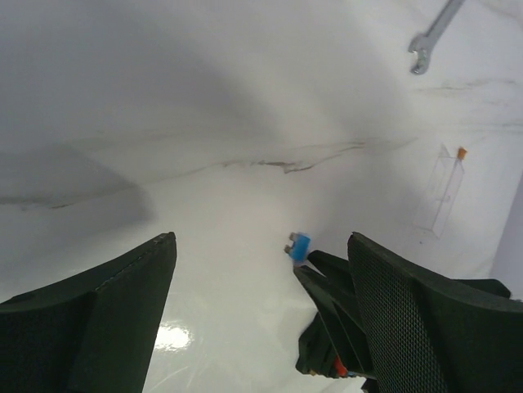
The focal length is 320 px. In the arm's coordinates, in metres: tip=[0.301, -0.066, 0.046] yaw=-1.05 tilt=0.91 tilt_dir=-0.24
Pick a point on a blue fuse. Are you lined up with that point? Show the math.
Blue fuse: at (297, 251)
Going straight down, the gripper lands at: (201, 215)
Gap right in the picture ≈ 0.078 m
Gap up in the picture ≈ -0.045 m
Picture right, in the arm's axes = (cos(yaw), sin(yaw)) = (cos(-1.05), sin(-1.05)) = (0.498, -0.867)
Picture up, in the arm's axes = (-sin(yaw), cos(yaw)) = (0.867, 0.498)
Move = gap right × picture right + gap up × picture up = 0.078 × (0.498, -0.867) + (-0.045) × (0.867, 0.498) = (0.000, -0.090) m
Goal = tip + move = (0.301, -0.066) + (0.000, -0.090) = (0.301, -0.156) m
Distance to move = √(0.000² + (-0.090)²) = 0.090 m
Lined up (within 0.02 m)? 0.090 ≥ 0.02, so no
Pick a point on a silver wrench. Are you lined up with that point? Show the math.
Silver wrench: at (423, 42)
Going straight down, the gripper lands at: (201, 215)
Gap right in the picture ≈ 0.241 m
Gap up in the picture ≈ 0.117 m
Picture right, in the arm's axes = (cos(yaw), sin(yaw)) = (cos(-1.05), sin(-1.05)) = (0.498, -0.867)
Picture up, in the arm's axes = (-sin(yaw), cos(yaw)) = (0.867, 0.498)
Move = gap right × picture right + gap up × picture up = 0.241 × (0.498, -0.867) + 0.117 × (0.867, 0.498) = (0.221, -0.151) m
Goal = tip + move = (0.301, -0.066) + (0.221, -0.151) = (0.522, -0.217) m
Distance to move = √(0.221² + (-0.151)²) = 0.268 m
Lined up (within 0.02 m)? 0.268 ≥ 0.02, so no
